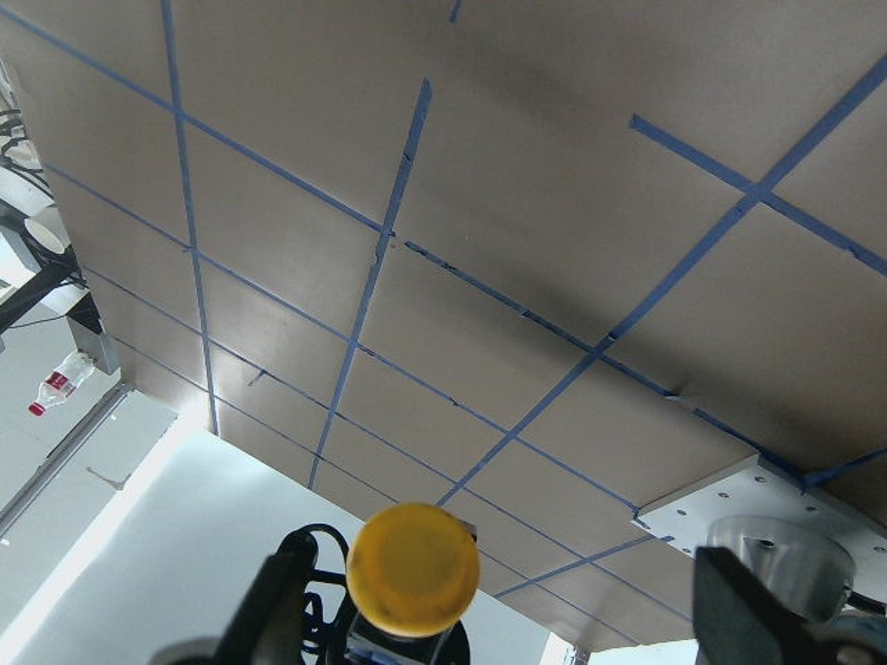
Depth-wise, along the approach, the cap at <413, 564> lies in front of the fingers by 15 mm.
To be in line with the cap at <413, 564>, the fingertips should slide 21 mm to the left.
